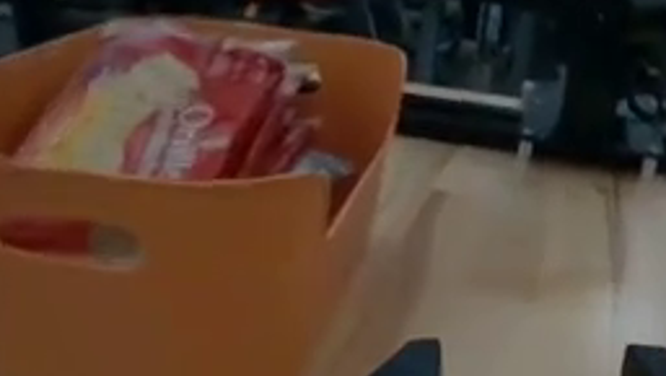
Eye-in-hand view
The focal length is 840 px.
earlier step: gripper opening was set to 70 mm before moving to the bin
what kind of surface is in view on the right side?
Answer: a light wood-look surface
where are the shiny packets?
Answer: inside the orange bin
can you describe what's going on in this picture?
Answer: a bin with a cut-out handle sits on the left, holding some shiny red packets. to its right is a pale wood-look surface, with dark, blurry equipment in the background. the dark tips of what looks like a gripper poke in at the bottom edge.
From the camera's viewpoint, is the spot at pixel (542, 138) closer in than the basket seen at (154, 216)? True or false?
Answer: false
Is distance camera to the spot at pixel (452, 239) smaller than 1000 millimetres? True or false?
Answer: true
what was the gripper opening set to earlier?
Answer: 70 mm
How far away from the viewer does the spot at pixel (358, 242) sit? Write numbers in words.
Answer: four hundred seventy-eight millimetres
